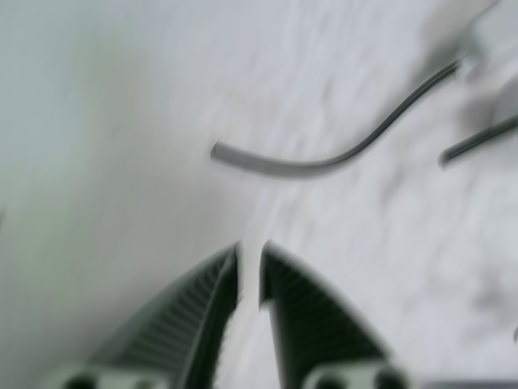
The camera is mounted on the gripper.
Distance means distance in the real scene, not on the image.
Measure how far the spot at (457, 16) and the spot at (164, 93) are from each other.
0.134 metres.
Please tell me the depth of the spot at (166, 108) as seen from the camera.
0.170 metres.
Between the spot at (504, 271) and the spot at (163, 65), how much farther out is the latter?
0.024 metres.
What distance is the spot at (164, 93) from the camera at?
0.171 metres.
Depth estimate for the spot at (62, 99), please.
0.176 metres.
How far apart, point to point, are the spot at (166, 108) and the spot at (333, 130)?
0.076 metres.
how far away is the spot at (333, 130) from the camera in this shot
0.161 metres.
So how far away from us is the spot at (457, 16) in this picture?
0.160 metres.
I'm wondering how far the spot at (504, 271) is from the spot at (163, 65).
0.171 metres.
